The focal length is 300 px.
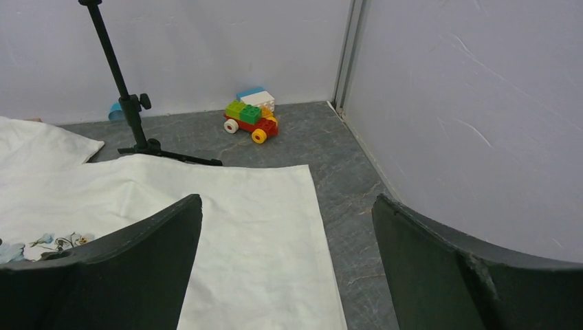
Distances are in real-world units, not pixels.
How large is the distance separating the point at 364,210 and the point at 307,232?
0.347 feet

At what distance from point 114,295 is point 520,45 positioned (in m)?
0.404

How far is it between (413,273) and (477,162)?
1.127 feet

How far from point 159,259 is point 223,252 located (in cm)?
32.3

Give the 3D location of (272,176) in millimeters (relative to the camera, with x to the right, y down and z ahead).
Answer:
(-30, 18, 517)

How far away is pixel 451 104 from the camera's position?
0.407m

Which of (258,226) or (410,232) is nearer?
(410,232)

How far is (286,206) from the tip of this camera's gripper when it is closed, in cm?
32.6

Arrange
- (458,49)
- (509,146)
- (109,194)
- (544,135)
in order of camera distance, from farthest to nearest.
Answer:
1. (109,194)
2. (458,49)
3. (509,146)
4. (544,135)

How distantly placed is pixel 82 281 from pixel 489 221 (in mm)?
430

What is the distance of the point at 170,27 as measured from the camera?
541 millimetres

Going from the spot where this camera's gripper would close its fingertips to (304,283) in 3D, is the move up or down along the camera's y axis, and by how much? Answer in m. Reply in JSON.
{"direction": "down", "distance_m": 0.136}

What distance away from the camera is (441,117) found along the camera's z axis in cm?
42.8

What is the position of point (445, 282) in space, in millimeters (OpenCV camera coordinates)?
(42, 32, 80)

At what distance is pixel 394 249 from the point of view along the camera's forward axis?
0.117 metres

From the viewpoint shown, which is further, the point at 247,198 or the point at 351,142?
the point at 351,142

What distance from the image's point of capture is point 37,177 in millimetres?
469

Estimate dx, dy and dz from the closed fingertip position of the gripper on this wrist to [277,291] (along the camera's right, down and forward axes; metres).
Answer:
(-0.014, 0.141, 0.223)

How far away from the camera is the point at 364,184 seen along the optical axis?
0.521 m

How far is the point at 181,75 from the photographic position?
0.606 metres

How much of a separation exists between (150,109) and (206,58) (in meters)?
0.168

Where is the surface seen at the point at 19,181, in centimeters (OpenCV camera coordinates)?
(-42.8, 2.4, 46.6)

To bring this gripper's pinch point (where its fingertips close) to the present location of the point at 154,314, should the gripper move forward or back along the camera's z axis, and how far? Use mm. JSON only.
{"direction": "back", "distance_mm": 53}

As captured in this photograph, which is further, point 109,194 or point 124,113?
point 109,194

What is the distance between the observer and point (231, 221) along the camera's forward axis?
445 mm

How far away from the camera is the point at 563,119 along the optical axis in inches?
11.07

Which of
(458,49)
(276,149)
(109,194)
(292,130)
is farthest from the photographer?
(292,130)
